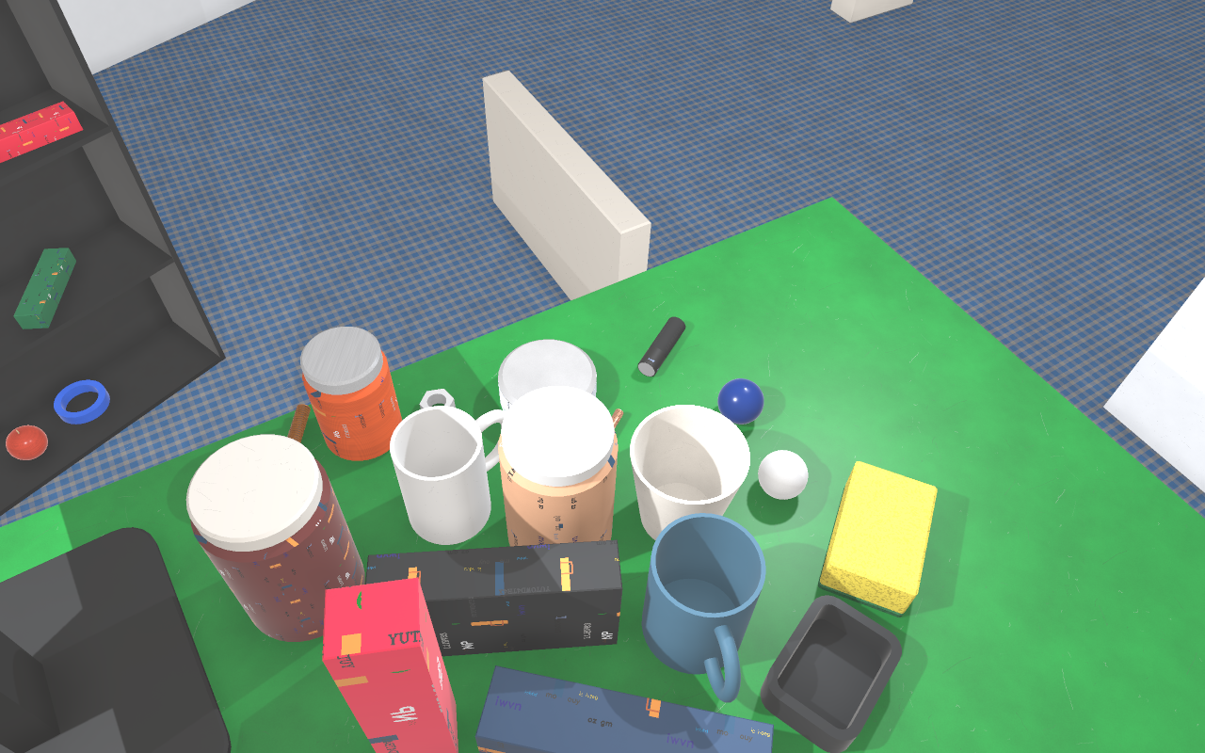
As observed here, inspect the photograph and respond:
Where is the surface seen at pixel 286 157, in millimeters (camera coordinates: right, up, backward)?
(-915, 634, -2501)

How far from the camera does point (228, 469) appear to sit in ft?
1.77

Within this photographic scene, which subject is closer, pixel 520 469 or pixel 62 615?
pixel 520 469

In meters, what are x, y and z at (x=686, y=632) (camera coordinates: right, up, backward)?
(0.055, -0.168, -0.565)

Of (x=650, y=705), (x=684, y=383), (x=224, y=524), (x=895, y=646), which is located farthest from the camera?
(x=684, y=383)

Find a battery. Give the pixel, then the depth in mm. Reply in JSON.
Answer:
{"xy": [661, 346], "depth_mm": 788}

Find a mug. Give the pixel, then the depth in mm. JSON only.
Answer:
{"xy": [704, 582], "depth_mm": 656}

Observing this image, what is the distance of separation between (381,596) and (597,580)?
162mm

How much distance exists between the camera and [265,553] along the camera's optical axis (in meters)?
0.52

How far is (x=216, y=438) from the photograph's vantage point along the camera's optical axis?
1.87m

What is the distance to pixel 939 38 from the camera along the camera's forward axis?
303.6cm

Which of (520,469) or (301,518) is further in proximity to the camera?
(520,469)

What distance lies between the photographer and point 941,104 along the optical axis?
2774mm

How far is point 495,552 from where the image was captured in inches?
22.43

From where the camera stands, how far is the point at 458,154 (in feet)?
8.31

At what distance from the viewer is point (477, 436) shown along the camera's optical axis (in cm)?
62.8

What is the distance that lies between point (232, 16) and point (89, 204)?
5.074 ft

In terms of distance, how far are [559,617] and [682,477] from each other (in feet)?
0.57

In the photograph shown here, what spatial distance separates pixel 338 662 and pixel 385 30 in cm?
293.0
